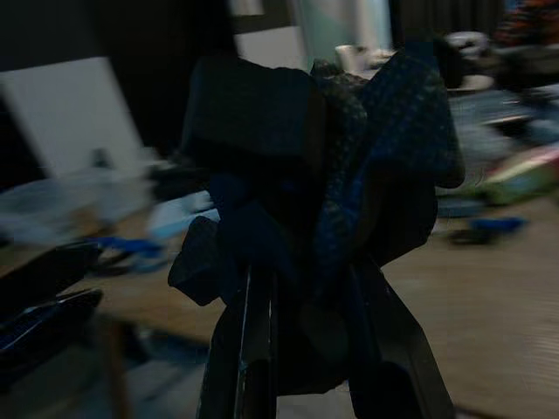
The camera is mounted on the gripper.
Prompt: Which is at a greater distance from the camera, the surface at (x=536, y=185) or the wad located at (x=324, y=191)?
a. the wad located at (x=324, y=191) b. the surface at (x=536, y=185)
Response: b

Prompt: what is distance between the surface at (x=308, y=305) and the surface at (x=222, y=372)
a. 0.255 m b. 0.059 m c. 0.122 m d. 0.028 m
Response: d

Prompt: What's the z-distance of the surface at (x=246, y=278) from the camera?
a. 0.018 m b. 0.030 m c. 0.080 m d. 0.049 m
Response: c

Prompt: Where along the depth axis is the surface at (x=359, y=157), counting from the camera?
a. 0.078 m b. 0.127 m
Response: a

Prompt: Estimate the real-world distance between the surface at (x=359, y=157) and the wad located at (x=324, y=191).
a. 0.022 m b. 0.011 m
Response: b

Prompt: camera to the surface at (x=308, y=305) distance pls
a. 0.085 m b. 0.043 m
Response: a

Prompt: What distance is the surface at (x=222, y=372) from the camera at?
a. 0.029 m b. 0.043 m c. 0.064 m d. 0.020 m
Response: c

